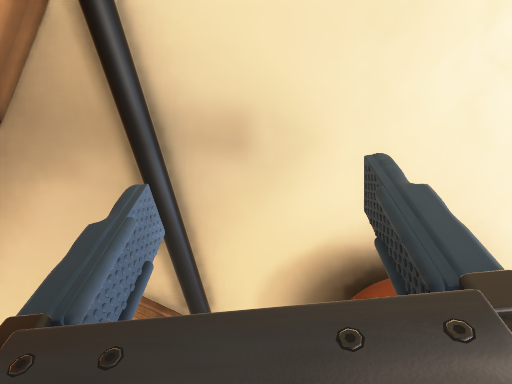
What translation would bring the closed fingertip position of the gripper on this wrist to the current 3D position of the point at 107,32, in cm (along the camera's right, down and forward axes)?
(-7.0, -7.7, 0.4)

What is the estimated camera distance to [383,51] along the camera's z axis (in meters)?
0.173

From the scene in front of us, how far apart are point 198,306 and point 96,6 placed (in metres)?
0.194

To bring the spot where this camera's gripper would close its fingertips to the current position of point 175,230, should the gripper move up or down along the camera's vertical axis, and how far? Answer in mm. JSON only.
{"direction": "down", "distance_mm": 22}

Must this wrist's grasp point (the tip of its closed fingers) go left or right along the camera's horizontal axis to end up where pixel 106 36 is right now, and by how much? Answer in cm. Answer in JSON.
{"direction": "left", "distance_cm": 7.1}

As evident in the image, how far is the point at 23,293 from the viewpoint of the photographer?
0.265m

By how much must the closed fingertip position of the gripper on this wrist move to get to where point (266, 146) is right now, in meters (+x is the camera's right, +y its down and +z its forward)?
(0.006, -0.029, 0.047)

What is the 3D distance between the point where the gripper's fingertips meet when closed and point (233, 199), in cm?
6.7

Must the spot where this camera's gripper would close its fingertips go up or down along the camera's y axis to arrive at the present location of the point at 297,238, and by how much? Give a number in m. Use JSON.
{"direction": "down", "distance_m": 0.030}

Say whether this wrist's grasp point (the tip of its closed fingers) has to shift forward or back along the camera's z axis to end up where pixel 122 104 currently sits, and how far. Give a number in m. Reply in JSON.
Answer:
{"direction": "forward", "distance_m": 0.020}

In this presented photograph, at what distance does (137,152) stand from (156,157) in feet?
0.034

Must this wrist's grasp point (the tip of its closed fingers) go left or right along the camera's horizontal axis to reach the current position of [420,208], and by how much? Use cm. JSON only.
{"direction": "right", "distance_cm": 4.9}

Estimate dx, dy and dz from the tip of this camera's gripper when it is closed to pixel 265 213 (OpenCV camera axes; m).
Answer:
(0.006, 0.012, 0.070)

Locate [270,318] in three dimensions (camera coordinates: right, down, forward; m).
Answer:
(0.003, 0.024, 0.064)

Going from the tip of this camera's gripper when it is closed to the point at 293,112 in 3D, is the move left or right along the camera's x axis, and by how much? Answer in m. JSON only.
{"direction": "right", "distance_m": 0.020}

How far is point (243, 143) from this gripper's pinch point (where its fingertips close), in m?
0.056

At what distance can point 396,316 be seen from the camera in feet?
0.197

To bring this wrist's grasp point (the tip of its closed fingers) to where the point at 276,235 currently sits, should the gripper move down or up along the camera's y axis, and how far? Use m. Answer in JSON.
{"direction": "down", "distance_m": 0.028}

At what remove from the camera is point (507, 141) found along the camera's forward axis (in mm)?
196
